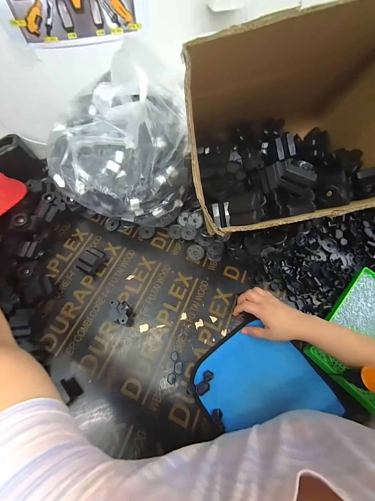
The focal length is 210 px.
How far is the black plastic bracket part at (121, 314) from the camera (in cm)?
42.9
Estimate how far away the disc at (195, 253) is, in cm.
51.1
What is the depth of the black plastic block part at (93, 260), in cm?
47.9
